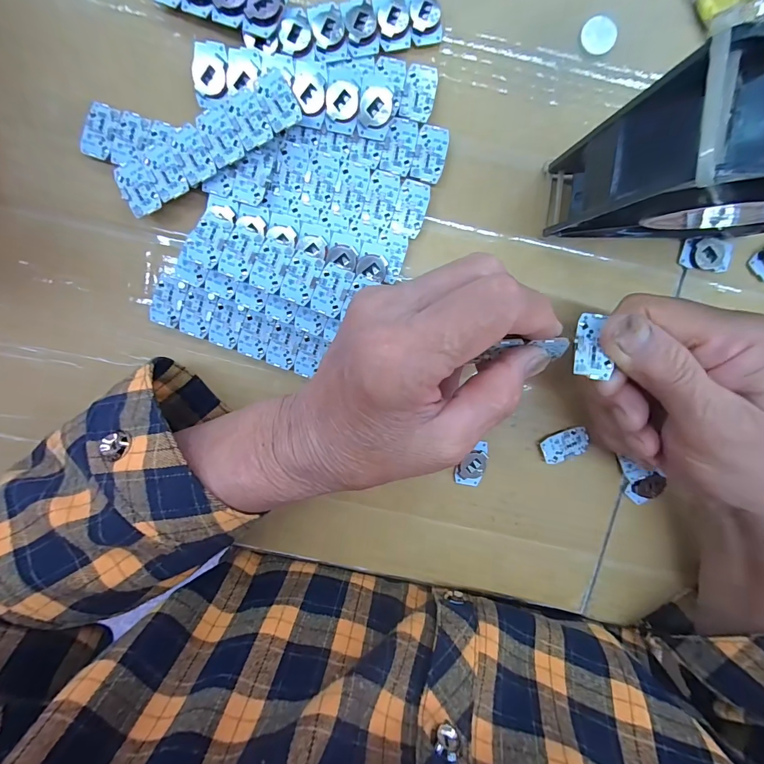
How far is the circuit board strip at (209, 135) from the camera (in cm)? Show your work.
Edge pixels: (123, 197), (292, 92)
Actual size ≈ 10.9 cm
Size in the image = sqrt((292 - 123)^2 + (197 - 92)^2) = 199 px
Focal length ≈ 370 px
Distance = focal length * actual size / size in the image = 370 * 10.9 / 199 = 20.3 cm
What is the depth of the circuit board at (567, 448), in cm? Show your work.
Edge pixels: (541, 455), (589, 436)
Actual size ≈ 3.3 cm
Size in the image = sqrt((589 - 541)^2 + (455 - 436)^2) = 52 px
Distance = focal length * actual size / size in the image = 370 * 3.3 / 52 = 23.5 cm
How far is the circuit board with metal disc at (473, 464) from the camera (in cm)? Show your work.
Edge pixels: (481, 441), (466, 486)
Actual size ≈ 3.1 cm
Size in the image = sqrt((481 - 466)^2 + (486 - 441)^2) = 47 px
Distance = focal length * actual size / size in the image = 370 * 3.1 / 47 = 24.4 cm
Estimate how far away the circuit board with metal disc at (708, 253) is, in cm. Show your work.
Edge pixels: (679, 251), (731, 258)
Actual size ≈ 3.1 cm
Size in the image = sqrt((731 - 679)^2 + (258 - 251)^2) = 52 px
Distance = focal length * actual size / size in the image = 370 * 3.1 / 52 = 22.1 cm
